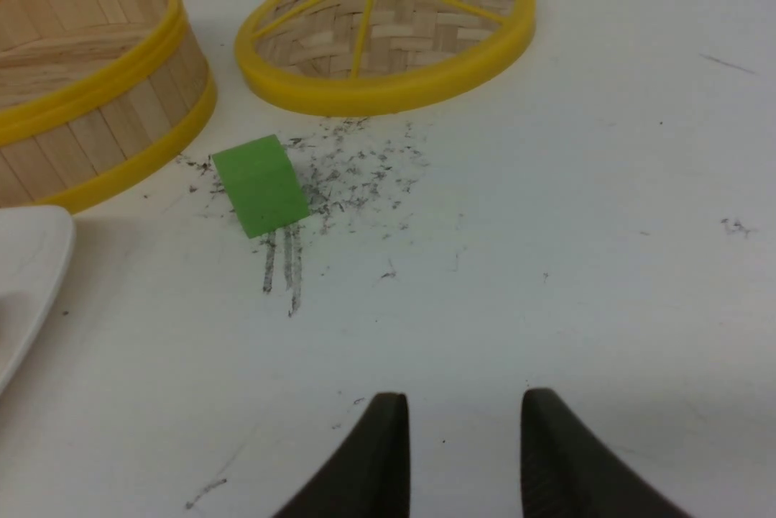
1. Tell me if the cube would slide into a 2 in opening without touching the sides. Yes or no?
yes
